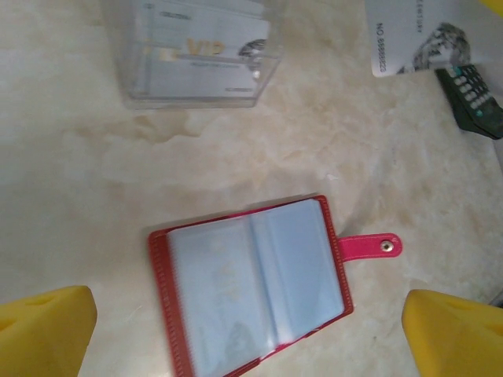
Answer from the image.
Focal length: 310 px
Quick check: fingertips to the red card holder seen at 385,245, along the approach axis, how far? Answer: Estimated 14.5 cm.
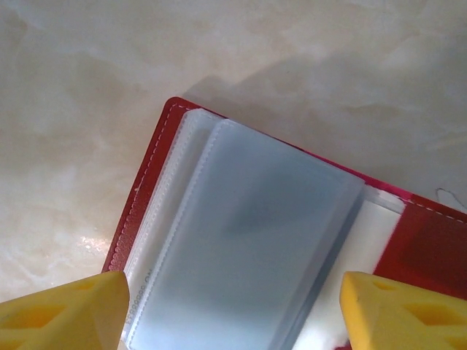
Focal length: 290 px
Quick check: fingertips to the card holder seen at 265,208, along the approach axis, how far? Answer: Estimated 2.2 cm.
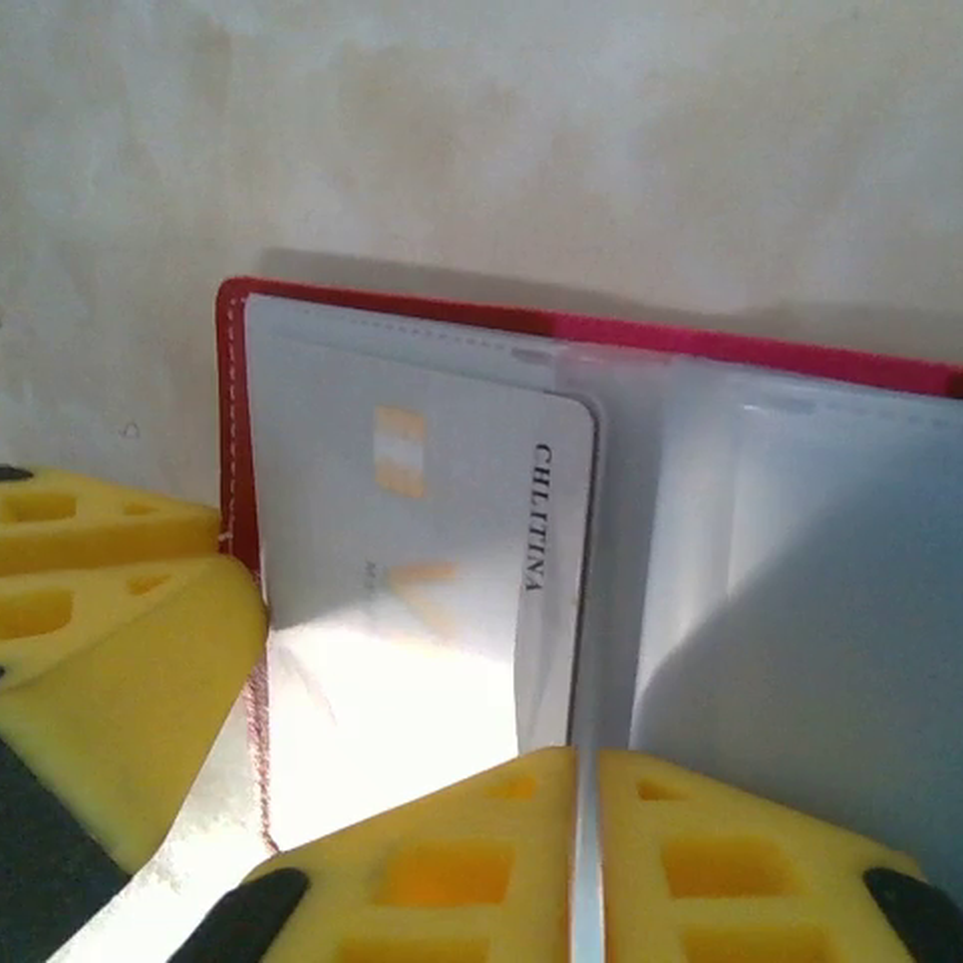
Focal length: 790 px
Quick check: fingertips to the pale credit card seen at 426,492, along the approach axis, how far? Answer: Estimated 2.6 cm.
